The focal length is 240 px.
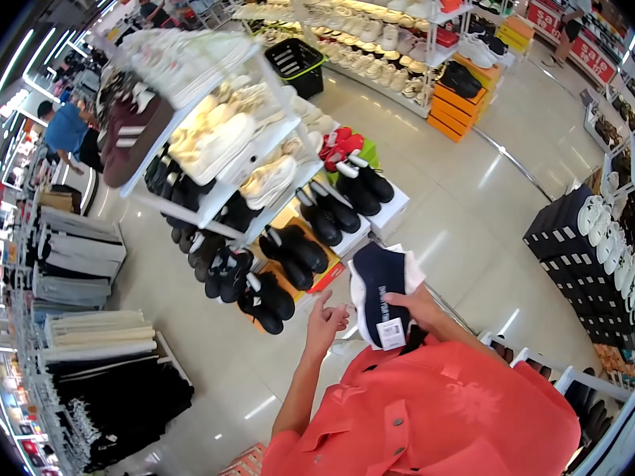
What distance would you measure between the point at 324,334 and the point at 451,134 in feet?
5.352

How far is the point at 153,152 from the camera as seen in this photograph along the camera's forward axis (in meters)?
0.452

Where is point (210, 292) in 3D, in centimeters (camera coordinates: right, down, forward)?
(-48.1, 24.3, 99.9)

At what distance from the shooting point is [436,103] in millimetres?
1273

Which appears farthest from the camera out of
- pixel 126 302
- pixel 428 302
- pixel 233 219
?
pixel 126 302

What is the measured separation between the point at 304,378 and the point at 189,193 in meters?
0.662

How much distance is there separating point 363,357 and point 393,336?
4.90 inches

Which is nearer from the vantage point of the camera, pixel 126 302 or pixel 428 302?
pixel 428 302

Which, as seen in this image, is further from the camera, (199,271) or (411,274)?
(199,271)

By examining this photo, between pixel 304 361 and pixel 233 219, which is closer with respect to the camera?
pixel 304 361

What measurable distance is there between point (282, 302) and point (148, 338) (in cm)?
142.3

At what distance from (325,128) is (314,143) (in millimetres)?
168

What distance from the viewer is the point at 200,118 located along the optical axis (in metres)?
0.630

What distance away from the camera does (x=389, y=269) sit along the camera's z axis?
43.3 cm

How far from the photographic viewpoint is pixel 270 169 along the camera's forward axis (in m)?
0.892

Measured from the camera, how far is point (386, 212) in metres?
1.065

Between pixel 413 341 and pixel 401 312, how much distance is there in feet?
0.326

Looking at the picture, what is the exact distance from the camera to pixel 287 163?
0.929 meters

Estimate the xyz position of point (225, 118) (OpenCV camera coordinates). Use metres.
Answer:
(-0.295, -0.385, 0.676)

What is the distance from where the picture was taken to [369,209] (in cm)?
104.9

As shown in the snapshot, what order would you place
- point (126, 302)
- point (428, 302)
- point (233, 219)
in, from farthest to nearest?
1. point (126, 302)
2. point (233, 219)
3. point (428, 302)

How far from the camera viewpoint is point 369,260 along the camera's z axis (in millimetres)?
431

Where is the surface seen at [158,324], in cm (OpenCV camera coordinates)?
(-145.0, 77.6, 176.8)
